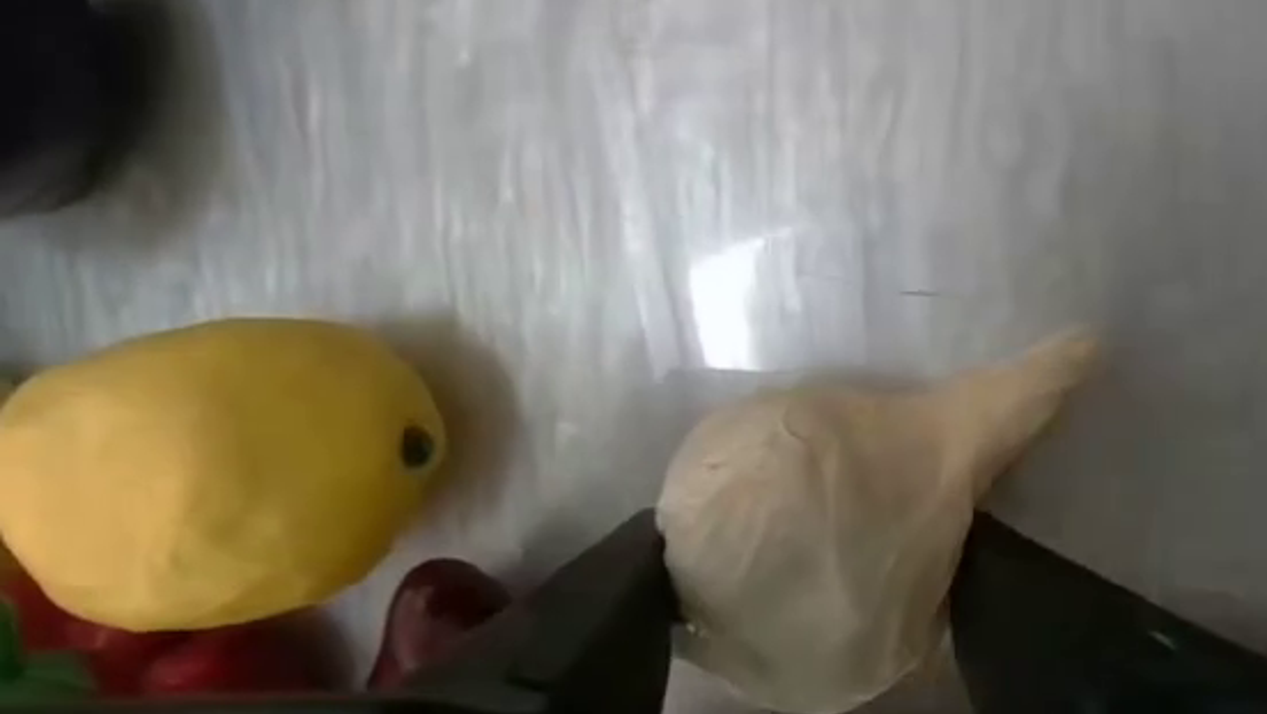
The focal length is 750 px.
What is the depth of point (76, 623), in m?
0.129
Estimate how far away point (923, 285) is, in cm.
11.9
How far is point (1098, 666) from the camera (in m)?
0.066
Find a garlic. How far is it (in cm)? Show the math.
Location: (815, 545)
Edge pixels: (864, 386), (918, 668)
Apparent span = sqrt((918 - 864)^2 + (668 - 386)^2) = 287 px
Actual span ≈ 3.7 cm
Depth = focal length * actual span / apparent span = 750 * 3.7 / 287 = 9.7 cm
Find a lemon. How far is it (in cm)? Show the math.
Location: (212, 469)
Edge pixels: (223, 322), (223, 625)
Apparent span = 625 - 322 = 303 px
Actual span ≈ 4.5 cm
Depth = focal length * actual span / apparent span = 750 * 4.5 / 303 = 11.1 cm
